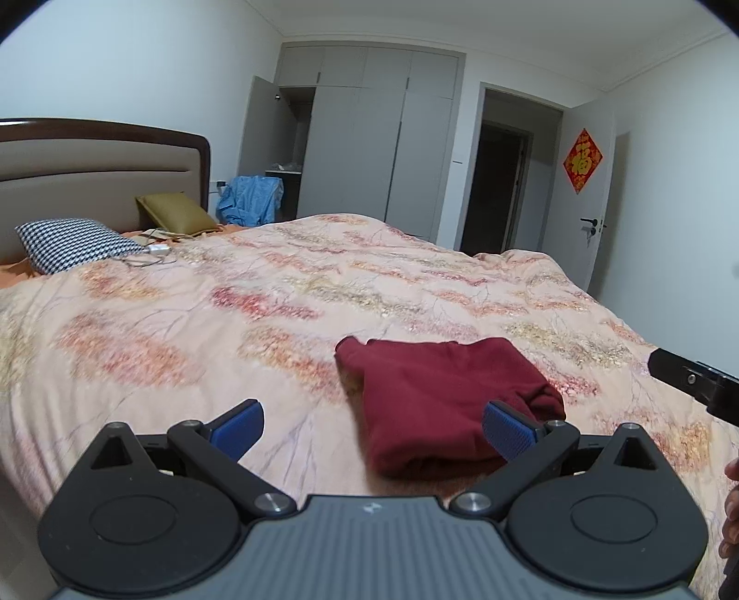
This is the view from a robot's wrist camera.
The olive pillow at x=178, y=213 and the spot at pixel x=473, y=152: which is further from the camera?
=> the spot at pixel x=473, y=152
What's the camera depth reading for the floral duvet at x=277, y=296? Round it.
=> 0.7 metres
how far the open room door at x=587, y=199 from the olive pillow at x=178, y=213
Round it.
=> 2.7 metres
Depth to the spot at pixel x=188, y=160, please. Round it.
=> 1.7 metres
